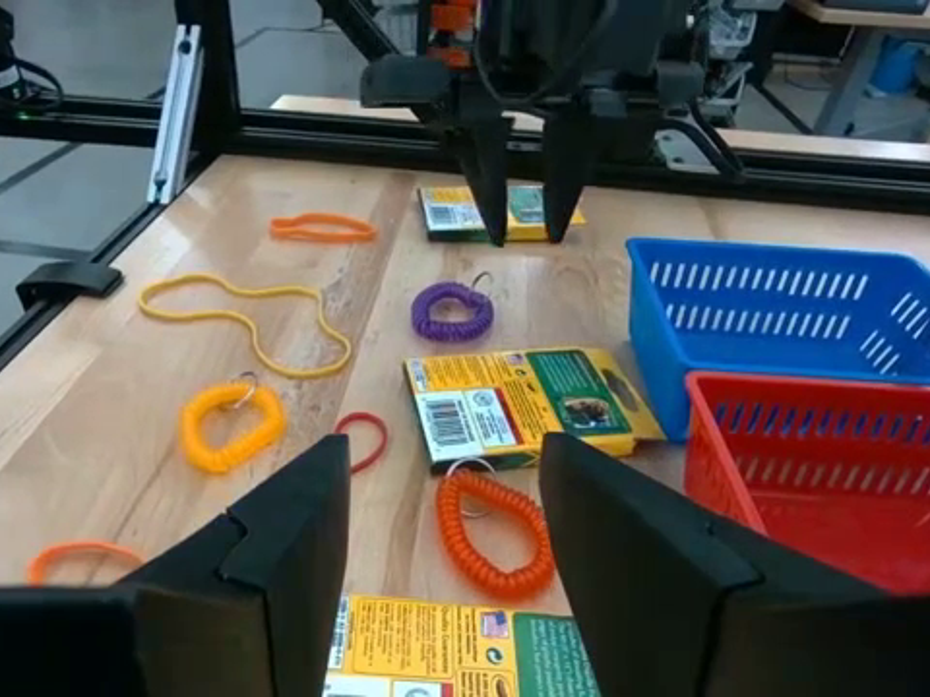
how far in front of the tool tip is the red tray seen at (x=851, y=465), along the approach 141 millimeters
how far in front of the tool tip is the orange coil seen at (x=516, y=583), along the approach 95 millimeters
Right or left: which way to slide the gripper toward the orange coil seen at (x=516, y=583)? right
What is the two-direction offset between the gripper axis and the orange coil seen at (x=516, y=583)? 39 millimeters right, 109 millimeters down
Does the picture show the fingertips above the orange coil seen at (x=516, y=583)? yes
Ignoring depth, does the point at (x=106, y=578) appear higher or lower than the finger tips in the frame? lower
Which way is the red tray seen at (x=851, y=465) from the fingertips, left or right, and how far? 193 millimeters right
